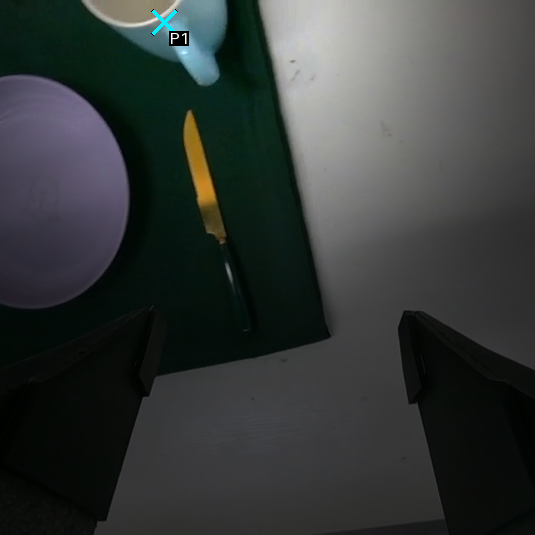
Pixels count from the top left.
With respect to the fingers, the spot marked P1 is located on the left.
